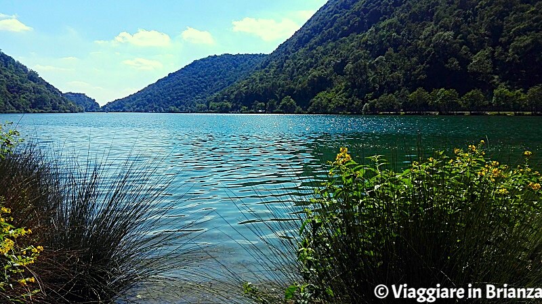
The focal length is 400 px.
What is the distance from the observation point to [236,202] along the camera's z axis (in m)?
11.4

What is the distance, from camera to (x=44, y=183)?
235 inches

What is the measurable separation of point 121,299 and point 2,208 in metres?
2.00

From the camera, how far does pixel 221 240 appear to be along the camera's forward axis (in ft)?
25.6

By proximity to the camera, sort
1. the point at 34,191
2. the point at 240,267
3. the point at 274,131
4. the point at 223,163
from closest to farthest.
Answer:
the point at 34,191 < the point at 240,267 < the point at 223,163 < the point at 274,131

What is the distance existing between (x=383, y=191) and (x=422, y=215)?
349mm

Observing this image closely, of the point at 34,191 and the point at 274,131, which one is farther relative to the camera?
the point at 274,131

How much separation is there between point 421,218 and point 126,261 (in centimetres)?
347

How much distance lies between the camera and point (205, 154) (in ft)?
77.4

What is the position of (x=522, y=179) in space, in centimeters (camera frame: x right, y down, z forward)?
(272, 29, 430)

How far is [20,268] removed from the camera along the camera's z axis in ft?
11.3

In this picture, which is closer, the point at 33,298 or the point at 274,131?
the point at 33,298

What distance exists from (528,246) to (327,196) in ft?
5.51

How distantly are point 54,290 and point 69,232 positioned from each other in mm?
885

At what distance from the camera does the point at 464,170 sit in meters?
3.99

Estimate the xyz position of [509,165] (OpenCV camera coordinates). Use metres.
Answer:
(2.66, 0.15, 4.45)

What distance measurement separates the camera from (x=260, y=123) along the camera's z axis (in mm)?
73438

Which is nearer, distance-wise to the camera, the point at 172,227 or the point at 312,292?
the point at 312,292

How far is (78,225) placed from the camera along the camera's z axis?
14.8 feet

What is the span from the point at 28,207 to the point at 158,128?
186ft

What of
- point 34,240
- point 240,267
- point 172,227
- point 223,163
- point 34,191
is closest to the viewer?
point 34,240

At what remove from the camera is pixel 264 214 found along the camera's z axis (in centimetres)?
965

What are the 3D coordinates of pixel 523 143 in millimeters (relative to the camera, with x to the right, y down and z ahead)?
(16774, -540, 26469)
